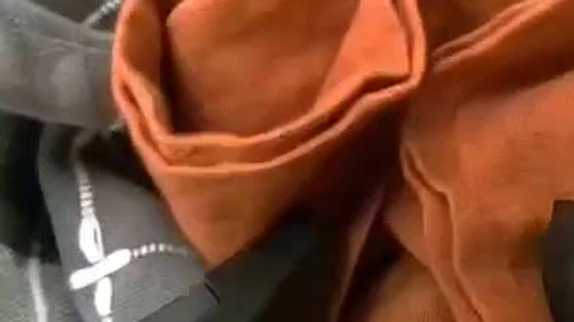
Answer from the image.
Along the camera's viewing axis, the towels @ [483, 124] is 4 inches out.
Measured from the camera, the rust-orange towel @ [520, 105] is 4 inches away.
The depth of the spot at pixel [370, 214] is 4 inches.
From the spot at pixel [573, 175] to the spot at pixel [344, 294] it is 2 inches.
The spot at pixel [539, 313] lies at roughly 4 inches from the camera.
In this image, the depth of the spot at pixel [105, 279] is roughly 4 inches.
